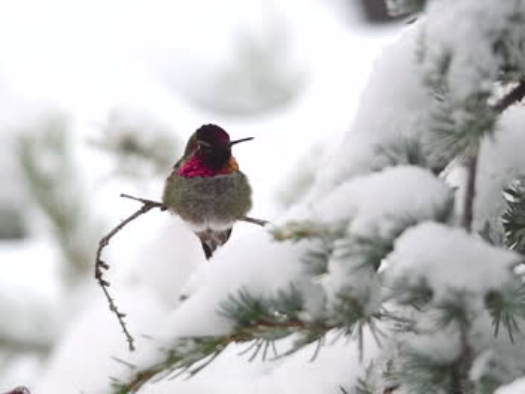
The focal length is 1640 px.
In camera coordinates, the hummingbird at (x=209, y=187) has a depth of 0.888 meters.
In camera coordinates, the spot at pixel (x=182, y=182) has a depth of 0.891 meters.
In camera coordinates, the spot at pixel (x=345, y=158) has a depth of 0.603 meters.
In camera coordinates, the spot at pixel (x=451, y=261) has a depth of 0.556 meters.
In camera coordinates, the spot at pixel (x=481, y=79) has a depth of 0.565 meters.
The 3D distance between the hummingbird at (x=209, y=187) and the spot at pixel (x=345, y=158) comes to 0.296 meters.
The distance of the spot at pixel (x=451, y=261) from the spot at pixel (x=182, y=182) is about 0.359 meters.
